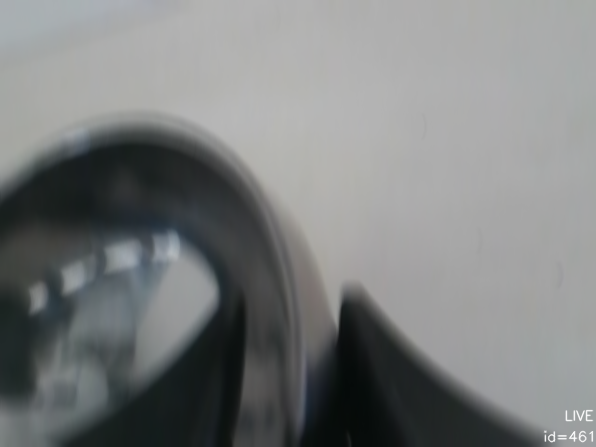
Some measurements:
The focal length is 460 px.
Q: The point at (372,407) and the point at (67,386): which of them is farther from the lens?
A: the point at (67,386)
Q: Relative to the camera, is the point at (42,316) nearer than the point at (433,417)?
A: no
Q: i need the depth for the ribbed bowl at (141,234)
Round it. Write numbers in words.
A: six inches
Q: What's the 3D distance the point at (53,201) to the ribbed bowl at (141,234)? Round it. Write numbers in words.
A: one inch
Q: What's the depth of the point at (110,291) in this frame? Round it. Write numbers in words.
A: six inches
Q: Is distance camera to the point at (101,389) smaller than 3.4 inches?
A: no
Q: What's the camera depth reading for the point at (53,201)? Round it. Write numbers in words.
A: six inches
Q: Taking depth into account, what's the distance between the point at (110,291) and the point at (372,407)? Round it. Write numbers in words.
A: five inches
